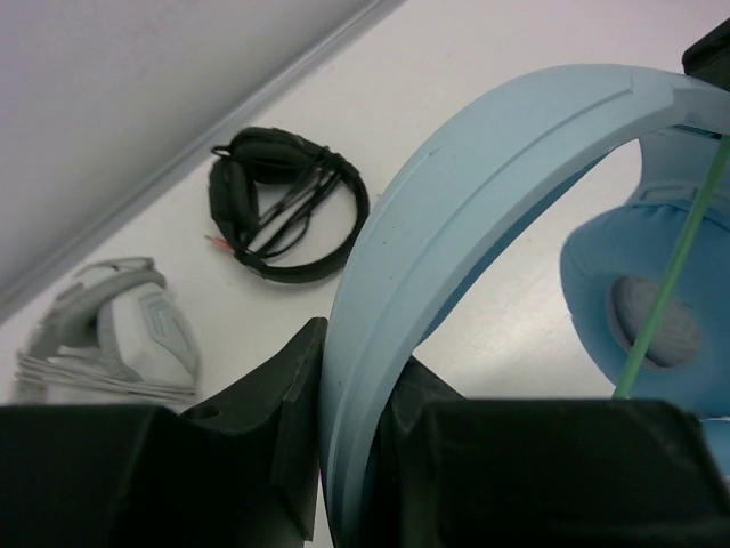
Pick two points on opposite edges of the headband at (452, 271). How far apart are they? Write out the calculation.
Physical size ≈ 10.4 cm
Edges: (321, 413), (642, 67)
Apparent size = sqrt((642 - 321)^2 + (413 - 67)^2) = 472 px
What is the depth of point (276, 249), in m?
0.510
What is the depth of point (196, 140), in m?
0.607
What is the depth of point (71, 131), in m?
0.513
